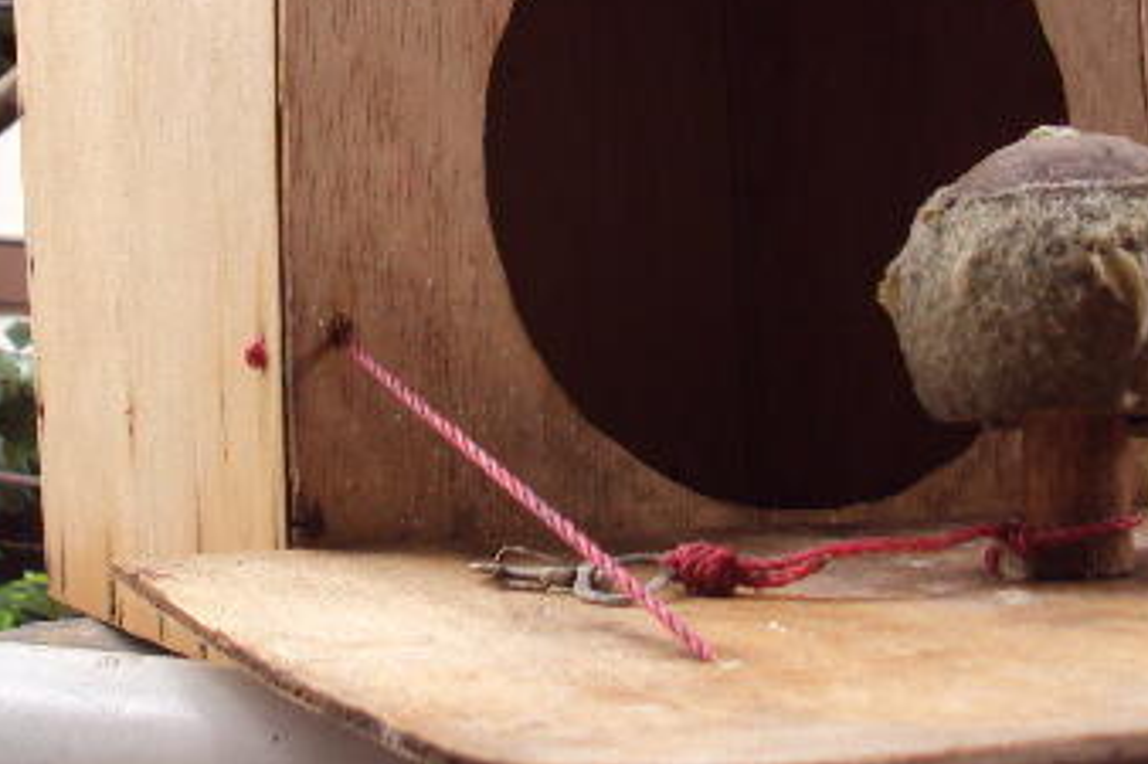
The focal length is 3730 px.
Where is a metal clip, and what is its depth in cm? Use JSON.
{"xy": [565, 575], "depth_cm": 68.5}
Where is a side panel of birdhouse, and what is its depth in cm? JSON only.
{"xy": [154, 130], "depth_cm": 80.2}
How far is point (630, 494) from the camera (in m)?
0.748
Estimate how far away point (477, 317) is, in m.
0.743
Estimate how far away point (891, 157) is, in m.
0.931
